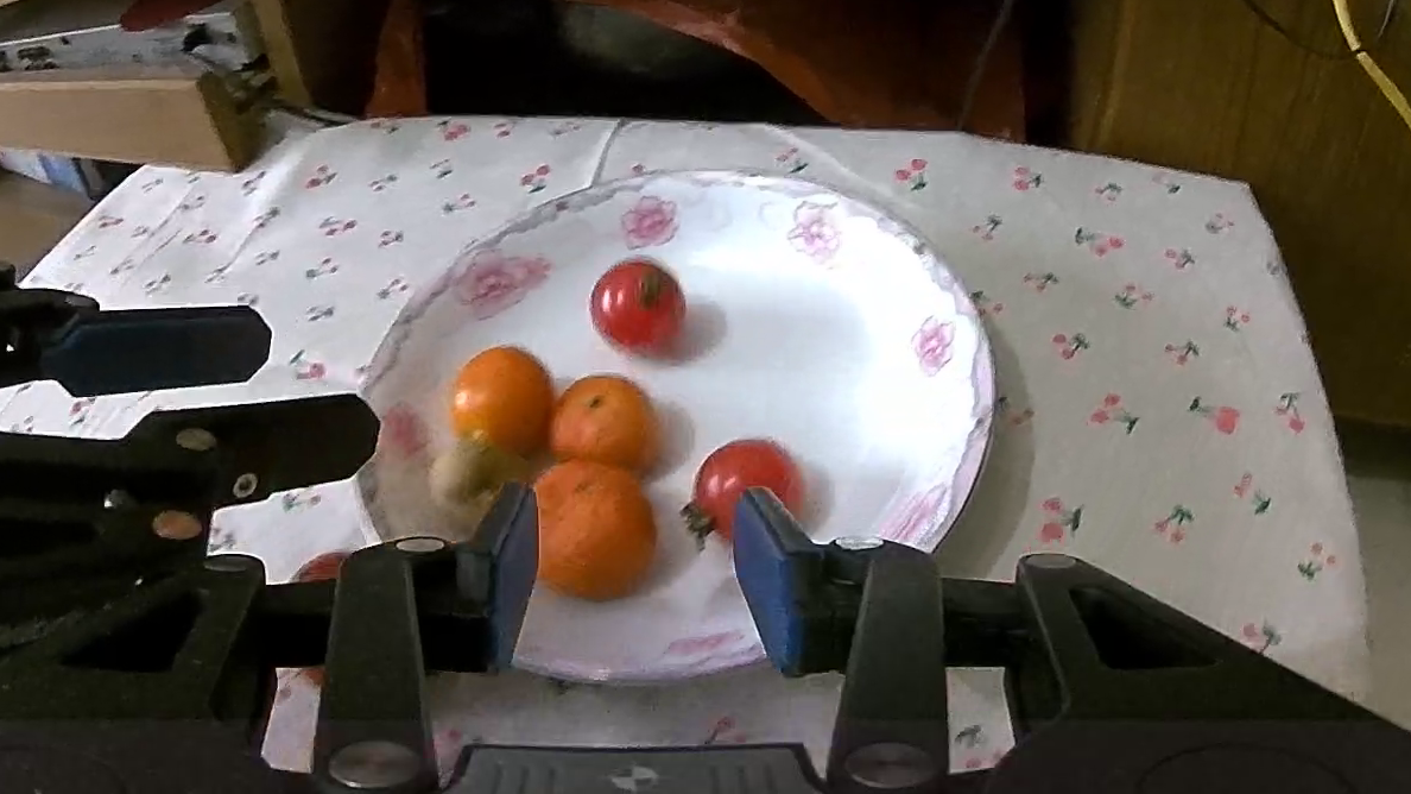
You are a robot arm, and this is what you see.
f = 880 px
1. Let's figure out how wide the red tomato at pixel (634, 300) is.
0.030 meters.
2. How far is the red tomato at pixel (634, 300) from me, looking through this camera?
0.273 meters.
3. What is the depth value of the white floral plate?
0.274 meters.
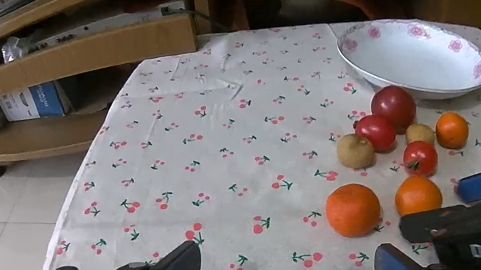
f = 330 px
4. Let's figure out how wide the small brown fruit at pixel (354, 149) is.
0.030 meters.
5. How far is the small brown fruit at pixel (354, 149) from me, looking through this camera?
0.248 meters.
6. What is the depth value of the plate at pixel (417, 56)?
0.376 meters.
